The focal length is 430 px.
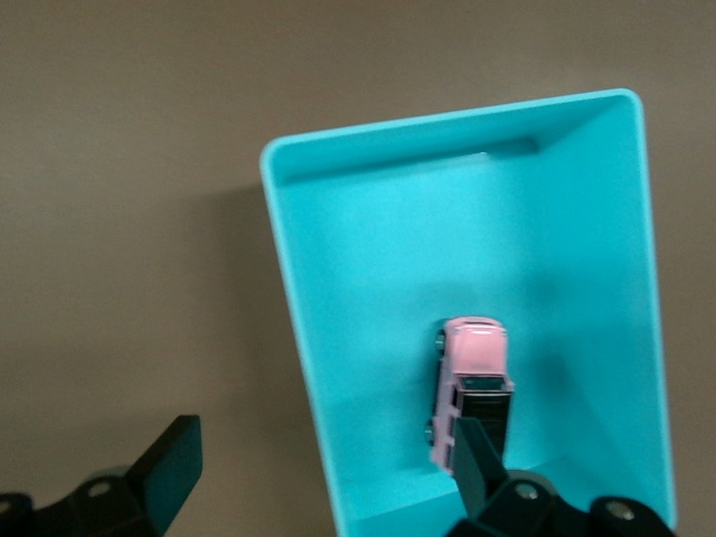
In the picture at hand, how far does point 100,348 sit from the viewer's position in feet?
1.002

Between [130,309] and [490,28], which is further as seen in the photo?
[490,28]

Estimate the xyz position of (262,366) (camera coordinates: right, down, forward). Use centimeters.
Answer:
(-7.4, 7.2, 32.5)

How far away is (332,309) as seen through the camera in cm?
32.7

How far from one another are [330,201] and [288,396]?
15.1 centimetres

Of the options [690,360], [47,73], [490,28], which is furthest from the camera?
[690,360]

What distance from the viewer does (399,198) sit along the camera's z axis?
330 mm

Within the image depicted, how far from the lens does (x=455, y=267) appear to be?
0.343 meters

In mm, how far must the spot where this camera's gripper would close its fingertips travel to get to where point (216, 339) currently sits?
181

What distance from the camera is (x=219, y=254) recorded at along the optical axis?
313 millimetres

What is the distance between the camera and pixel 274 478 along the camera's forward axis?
334 mm

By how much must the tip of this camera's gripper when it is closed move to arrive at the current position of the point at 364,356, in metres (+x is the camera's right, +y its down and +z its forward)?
(0.014, 0.007, 0.170)

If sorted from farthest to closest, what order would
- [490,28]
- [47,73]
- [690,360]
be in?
[690,360], [490,28], [47,73]

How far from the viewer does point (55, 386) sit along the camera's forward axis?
0.303m

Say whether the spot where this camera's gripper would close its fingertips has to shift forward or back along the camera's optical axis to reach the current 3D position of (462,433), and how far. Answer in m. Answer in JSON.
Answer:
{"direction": "back", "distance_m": 0.027}

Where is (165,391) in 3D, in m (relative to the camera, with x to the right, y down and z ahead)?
(-0.143, 0.088, 0.314)

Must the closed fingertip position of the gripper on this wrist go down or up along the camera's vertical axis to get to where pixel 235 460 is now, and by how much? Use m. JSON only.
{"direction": "down", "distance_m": 0.084}

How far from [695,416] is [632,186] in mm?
250

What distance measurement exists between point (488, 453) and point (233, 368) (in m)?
0.238

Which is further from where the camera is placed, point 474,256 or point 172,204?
point 474,256

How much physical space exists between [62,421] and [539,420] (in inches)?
14.58

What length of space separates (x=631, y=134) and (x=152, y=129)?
0.317 m

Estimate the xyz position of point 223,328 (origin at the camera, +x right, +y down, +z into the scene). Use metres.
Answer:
(-0.101, 0.043, 0.318)

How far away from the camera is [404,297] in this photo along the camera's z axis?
0.337m

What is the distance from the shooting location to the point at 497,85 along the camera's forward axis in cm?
33.7

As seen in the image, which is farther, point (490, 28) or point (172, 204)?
point (490, 28)

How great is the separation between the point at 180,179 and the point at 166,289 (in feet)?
0.259
